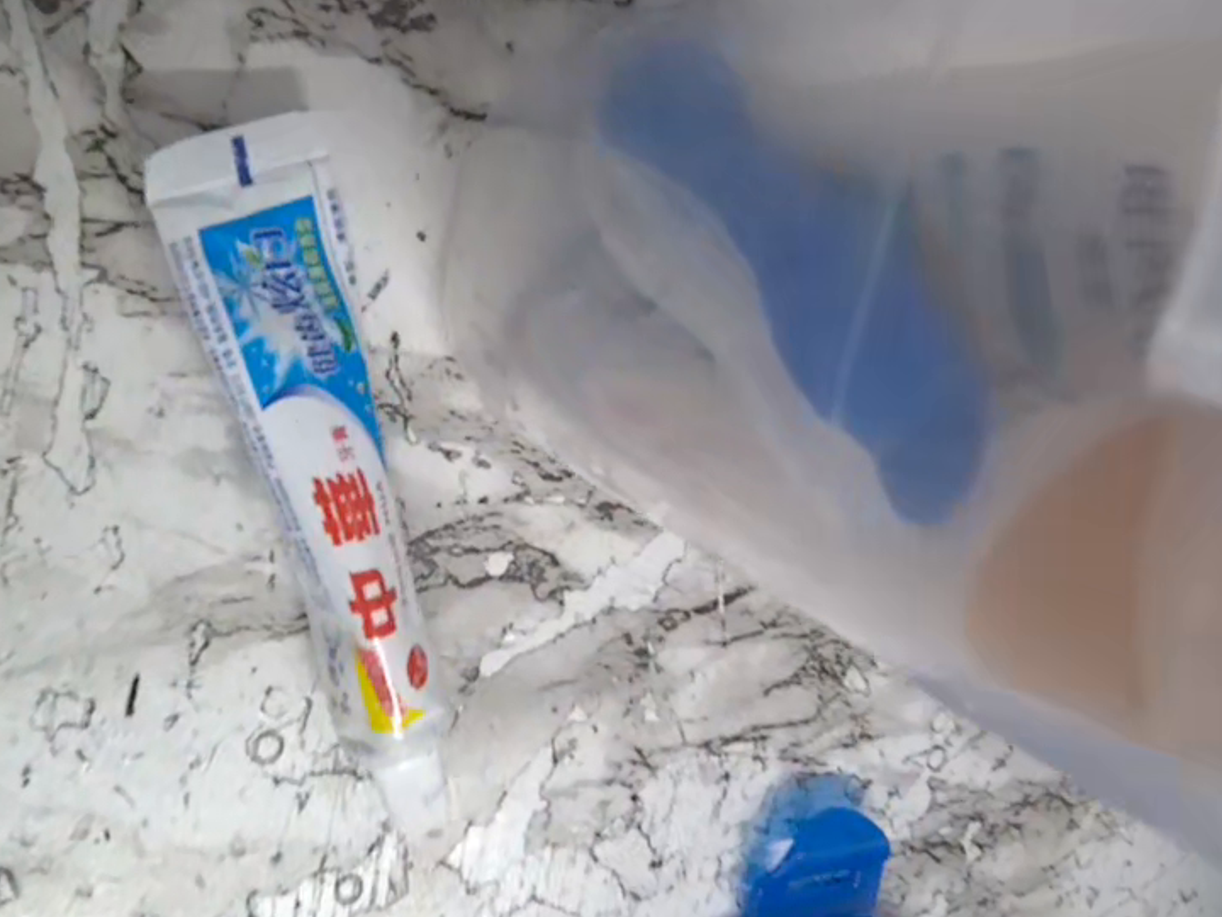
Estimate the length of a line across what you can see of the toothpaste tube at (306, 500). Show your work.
Actual size ≈ 9.2 cm
Opposite edges: (233, 130), (355, 748)
Apparent size = √((355 − 233)² + (748 − 130)²) = 630 px
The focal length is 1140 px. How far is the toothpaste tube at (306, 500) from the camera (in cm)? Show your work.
Distance = focal length × actual size ÷ apparent size = 1140 × 9.2 ÷ 630 = 16.6 cm
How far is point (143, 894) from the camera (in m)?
0.175
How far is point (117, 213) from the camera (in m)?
0.157
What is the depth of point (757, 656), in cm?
21.7
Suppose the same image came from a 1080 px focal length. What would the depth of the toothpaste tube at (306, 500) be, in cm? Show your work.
Distance = focal length × actual size ÷ apparent size = 1080 × 9.2 ÷ 630 = 15.8 cm
